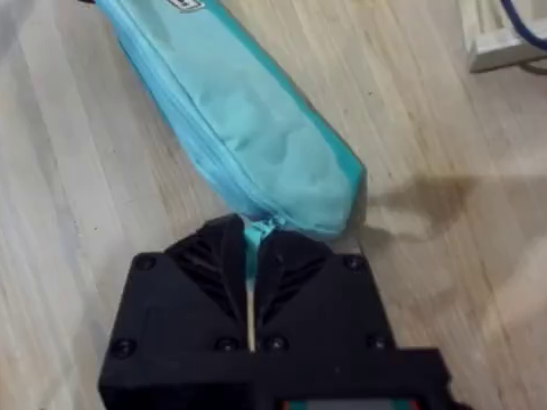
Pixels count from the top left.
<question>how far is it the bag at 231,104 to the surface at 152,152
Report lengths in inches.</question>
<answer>4.9 in</answer>
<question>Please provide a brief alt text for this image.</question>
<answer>Black gripper at the end of a light blue pouch</answer>
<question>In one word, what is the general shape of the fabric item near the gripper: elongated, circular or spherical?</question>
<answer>Elongated</answer>
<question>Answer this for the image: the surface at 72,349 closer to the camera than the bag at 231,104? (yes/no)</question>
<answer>no</answer>
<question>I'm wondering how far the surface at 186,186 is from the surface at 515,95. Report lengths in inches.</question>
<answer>8.9 in</answer>
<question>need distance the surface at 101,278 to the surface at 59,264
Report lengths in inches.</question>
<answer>1.9 in</answer>
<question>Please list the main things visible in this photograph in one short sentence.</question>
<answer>A light blue zippered pouch, a black gripper, a wooden surface, and part of a pale object with a dark blue cord are visible.</answer>
